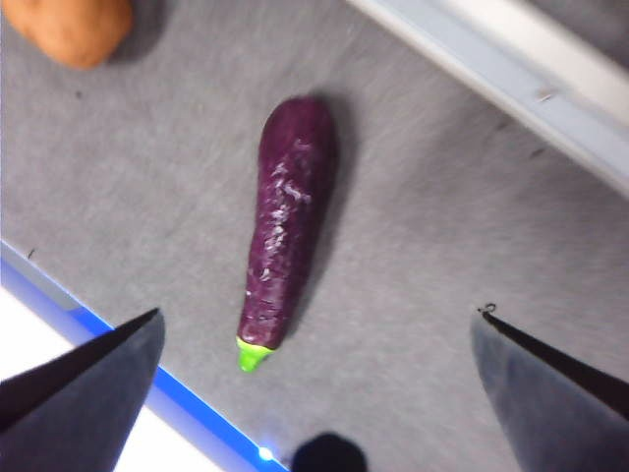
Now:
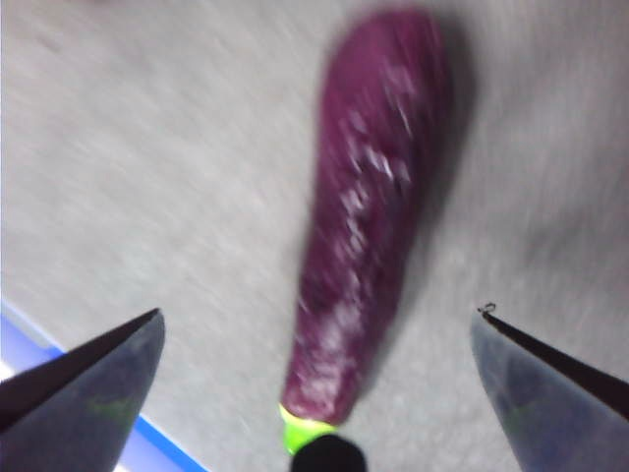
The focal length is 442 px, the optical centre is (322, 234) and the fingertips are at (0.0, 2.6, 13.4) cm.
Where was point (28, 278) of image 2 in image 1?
[60, 255]
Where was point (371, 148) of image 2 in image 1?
[290, 186]
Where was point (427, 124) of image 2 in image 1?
[321, 173]
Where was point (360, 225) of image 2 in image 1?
[283, 230]
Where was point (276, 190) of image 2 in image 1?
[236, 201]
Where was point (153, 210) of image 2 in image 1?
[153, 211]
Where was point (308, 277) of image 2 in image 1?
[254, 259]
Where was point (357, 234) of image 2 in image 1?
[282, 235]
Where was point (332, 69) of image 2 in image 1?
[266, 132]
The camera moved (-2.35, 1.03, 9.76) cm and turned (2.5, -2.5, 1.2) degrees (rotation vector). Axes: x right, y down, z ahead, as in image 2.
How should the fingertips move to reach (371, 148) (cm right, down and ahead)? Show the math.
Same point in image 1: (290, 186)
Lens distortion: small
With the camera's turn undone = (290, 186) rotated by (-2.5, 2.5, -1.2) degrees = (309, 206)
Disparity in x = 309 - 371 = -62 px
Pixels from centre = 309 - 322 = -13 px
Depth = (focal length * move right - pixels from centre * move ahead) / disparity = (442 * (-2.35) - (-13) * 9.76) / (-62) = (-1038.7 - (-126.88)) / (-62) = -911.82 / (-62) = 14.7 cm
Right of the camera = (x - centre x) * depth / focal length = (371 - 322) * 14.7 / 442 = 1.6 cm
Down from the camera = (y - centre y) * depth / focal length = (148 - 234) * 14.7 / 442 = -2.9 cm
From the fingertips = (right, down, depth) - fingertips = (1.6, -2.9, 14.7) - (0.0, 2.6, 13.4) = (1.6, -5.5, 1.3) cm
Between the fingers? no
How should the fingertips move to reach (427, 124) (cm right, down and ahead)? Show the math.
Same point in image 1: (321, 173)
Lens distortion: small
With the camera's turn undone = (321, 173) rotated by (-2.5, 2.5, -1.2) degrees = (339, 192)
Disparity in x = 339 - 427 = -88 px
Pixels from centre = 339 - 322 = 17 px
Depth = (focal length * move right - pixels from centre * move ahead) / disparity = (442 * (-2.35) - 17 * 9.76) / (-88) = (-1038.7 - 165.92) / (-88) = -1204.62 / (-88) = 13.7 cm
Right of the camera = (x - centre x) * depth / focal length = (427 - 322) * 13.7 / 442 = 3.3 cm
Down from the camera = (y - centre y) * depth / focal length = (124 - 234) * 13.7 / 442 = -3.4 cm
From the fingertips = (right, down, depth) - fingertips = (3.3, -3.4, 13.7) - (0.0, 2.6, 13.4) = (3.3, -6.0, 0.3) cm
Between the fingers? no
